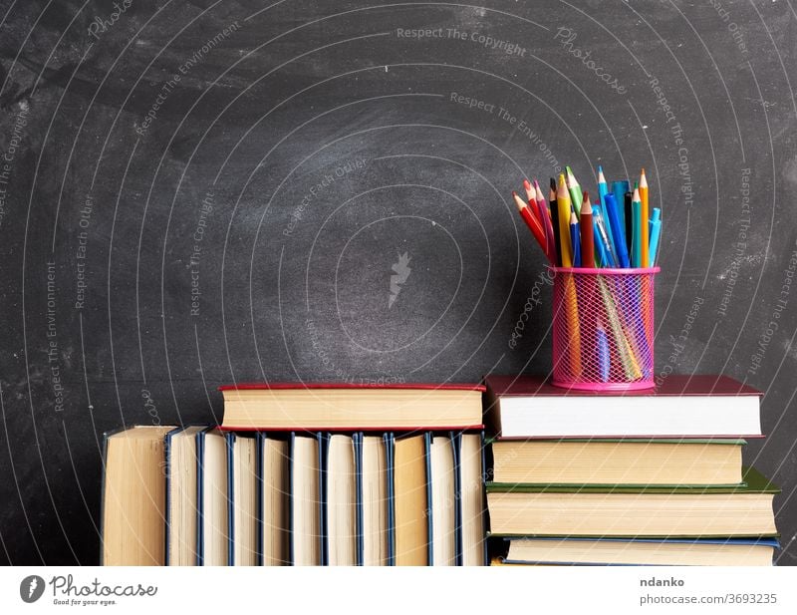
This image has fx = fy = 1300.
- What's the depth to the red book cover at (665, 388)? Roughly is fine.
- Close to 107 cm.
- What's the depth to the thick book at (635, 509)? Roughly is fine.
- Close to 103 cm.
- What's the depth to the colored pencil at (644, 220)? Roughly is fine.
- Close to 106 cm.
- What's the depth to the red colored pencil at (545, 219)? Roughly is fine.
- Close to 108 cm.
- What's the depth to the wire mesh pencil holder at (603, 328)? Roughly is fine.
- Close to 107 cm.
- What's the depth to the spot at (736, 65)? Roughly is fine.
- Close to 119 cm.
